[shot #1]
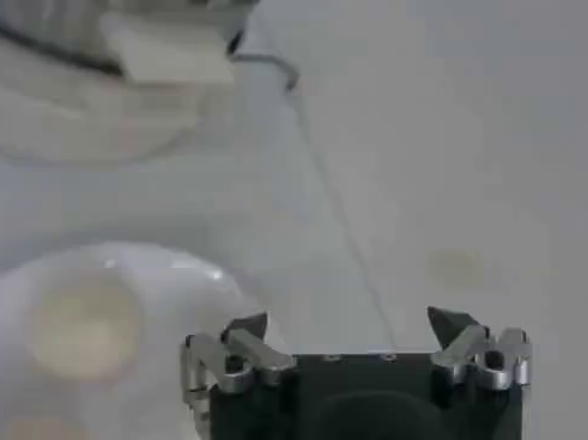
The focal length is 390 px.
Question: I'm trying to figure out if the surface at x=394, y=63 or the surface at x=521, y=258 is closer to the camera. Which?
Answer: the surface at x=521, y=258

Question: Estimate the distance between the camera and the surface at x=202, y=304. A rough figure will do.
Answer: approx. 40 cm

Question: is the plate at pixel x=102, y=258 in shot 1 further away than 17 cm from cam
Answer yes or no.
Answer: yes

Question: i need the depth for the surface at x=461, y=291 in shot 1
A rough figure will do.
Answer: approx. 45 cm

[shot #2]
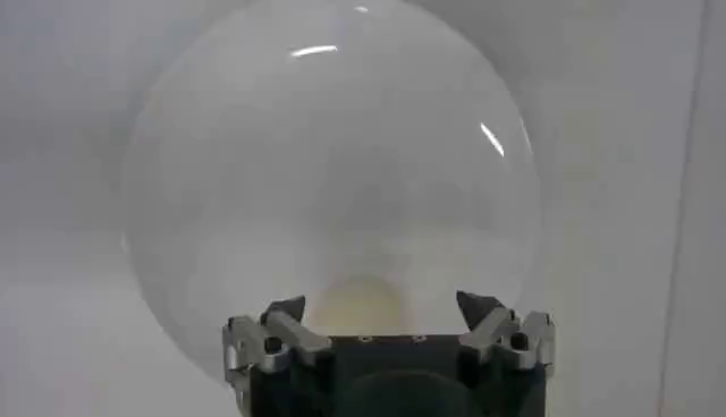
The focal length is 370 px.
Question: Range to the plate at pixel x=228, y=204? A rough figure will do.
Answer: approx. 27 cm

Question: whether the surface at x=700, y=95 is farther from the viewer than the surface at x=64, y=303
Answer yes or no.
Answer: yes

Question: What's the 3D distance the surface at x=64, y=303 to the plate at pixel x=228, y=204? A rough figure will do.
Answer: approx. 14 cm

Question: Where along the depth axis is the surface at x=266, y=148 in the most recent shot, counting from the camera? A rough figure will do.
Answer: approx. 27 cm

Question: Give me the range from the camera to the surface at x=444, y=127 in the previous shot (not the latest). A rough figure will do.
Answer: approx. 45 cm

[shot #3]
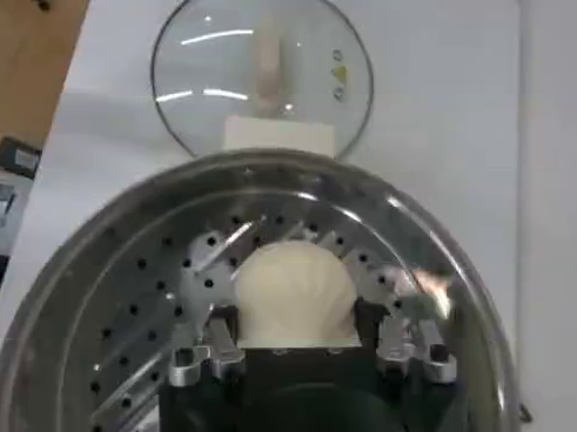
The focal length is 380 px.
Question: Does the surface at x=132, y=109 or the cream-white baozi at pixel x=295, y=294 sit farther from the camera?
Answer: the surface at x=132, y=109

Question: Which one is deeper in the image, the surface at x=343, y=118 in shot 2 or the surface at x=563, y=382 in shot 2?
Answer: the surface at x=563, y=382 in shot 2

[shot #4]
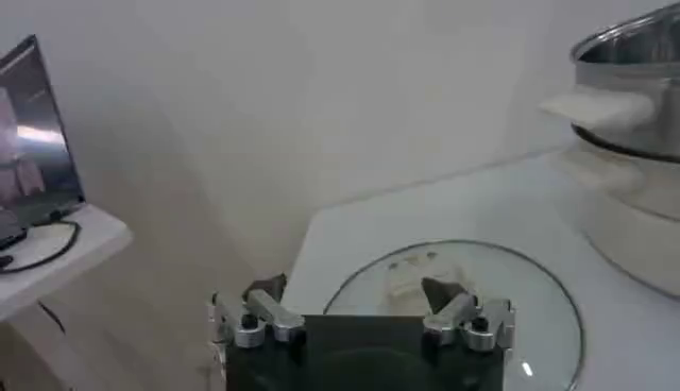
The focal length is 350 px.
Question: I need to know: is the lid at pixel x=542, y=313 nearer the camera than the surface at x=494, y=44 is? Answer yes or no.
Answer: yes

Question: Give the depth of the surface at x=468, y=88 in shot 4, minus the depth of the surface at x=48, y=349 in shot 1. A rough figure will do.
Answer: 30 cm

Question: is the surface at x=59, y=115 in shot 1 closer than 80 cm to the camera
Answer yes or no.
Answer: yes

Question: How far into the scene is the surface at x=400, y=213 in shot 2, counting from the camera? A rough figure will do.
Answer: approx. 30 cm

